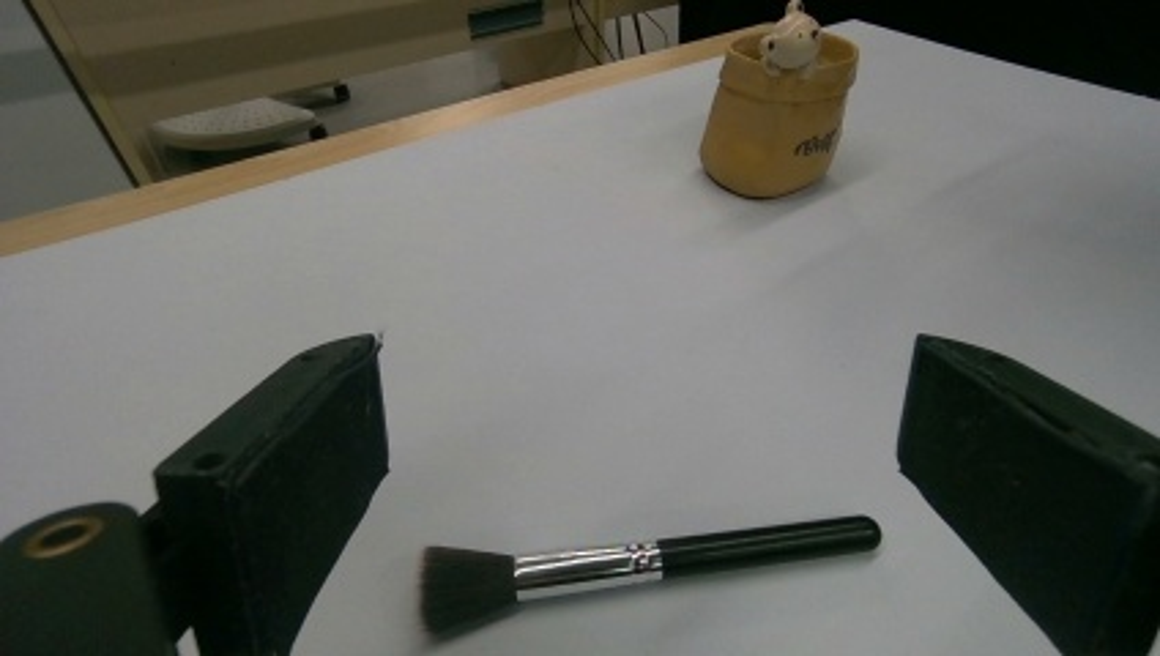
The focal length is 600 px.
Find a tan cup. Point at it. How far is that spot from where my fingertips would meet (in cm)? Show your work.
Where the fingertips would meet: at (631, 366), depth ≈ 11.4 cm
Tan cup: at (775, 116), depth ≈ 32.9 cm
Forward = object depth − fingertip depth = 32.9 − 11.4 = 21.5 cm
Right of the fingertips ≈ 9.9 cm
Down from the fingertips ≈ -12.5 cm
Straight-line distance = √(forward² + right² + down²) = √(21.5² + 9.9² + (-12.5)²) = 26.8 cm
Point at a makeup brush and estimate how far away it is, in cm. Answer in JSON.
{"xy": [477, 583], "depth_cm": 17.9}
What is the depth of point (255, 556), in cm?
6.3
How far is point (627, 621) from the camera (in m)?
0.180
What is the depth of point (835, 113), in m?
0.341
